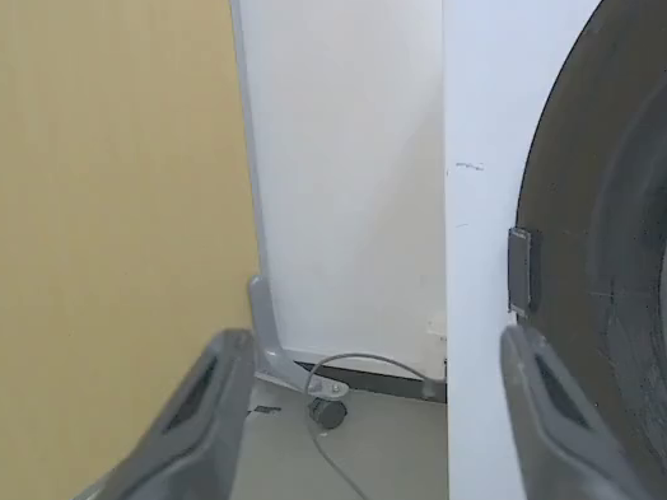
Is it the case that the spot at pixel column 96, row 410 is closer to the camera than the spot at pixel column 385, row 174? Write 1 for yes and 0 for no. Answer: 1
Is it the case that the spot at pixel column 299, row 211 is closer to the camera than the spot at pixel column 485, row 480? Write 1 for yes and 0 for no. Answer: 0
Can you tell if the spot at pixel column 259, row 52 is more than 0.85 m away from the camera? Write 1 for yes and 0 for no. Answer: 1
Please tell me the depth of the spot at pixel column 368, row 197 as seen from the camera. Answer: 1.098 m
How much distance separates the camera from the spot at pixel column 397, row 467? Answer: 0.985 m
